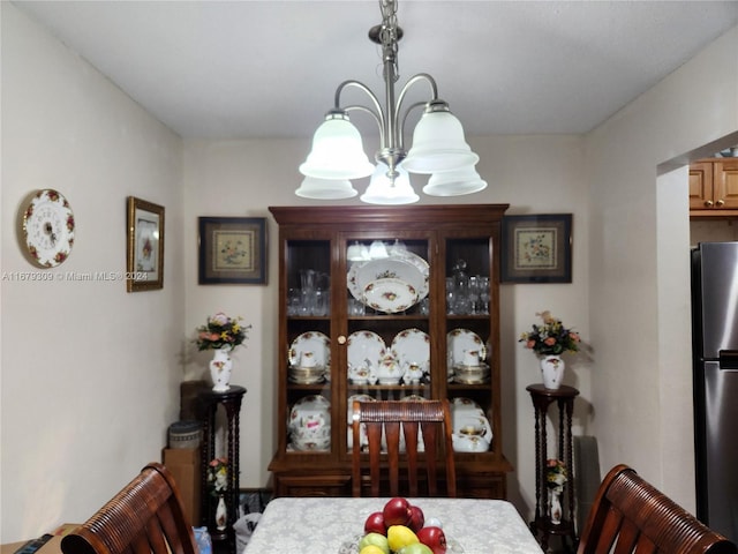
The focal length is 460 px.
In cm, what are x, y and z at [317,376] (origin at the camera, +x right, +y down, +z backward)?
(-28, 53, -245)

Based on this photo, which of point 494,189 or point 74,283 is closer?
point 74,283

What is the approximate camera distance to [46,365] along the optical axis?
1.55m

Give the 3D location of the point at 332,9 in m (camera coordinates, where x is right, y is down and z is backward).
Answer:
(-0.11, -0.84, -1.43)

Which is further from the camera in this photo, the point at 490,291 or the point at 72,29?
the point at 490,291

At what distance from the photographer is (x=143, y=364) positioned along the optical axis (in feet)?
7.40

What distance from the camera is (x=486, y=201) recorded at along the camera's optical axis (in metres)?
2.72

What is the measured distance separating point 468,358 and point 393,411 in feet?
2.60

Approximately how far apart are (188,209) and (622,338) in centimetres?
253

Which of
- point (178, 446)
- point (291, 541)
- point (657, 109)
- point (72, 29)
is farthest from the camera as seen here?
point (178, 446)

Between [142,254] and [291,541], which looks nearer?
[291,541]

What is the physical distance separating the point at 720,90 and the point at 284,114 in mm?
1837

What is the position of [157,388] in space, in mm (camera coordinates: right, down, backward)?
(-1113, 585, -2400)

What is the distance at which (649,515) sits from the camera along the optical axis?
3.38 feet

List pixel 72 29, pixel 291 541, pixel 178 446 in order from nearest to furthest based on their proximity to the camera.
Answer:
pixel 291 541 → pixel 72 29 → pixel 178 446

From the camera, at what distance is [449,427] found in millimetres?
1770

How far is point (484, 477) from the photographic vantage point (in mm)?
2270

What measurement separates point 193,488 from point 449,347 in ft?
5.07

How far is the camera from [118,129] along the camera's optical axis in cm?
203

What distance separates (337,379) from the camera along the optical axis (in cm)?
235

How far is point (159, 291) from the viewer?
95.7 inches

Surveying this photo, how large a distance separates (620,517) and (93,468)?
1873 millimetres

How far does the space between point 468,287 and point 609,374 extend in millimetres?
889
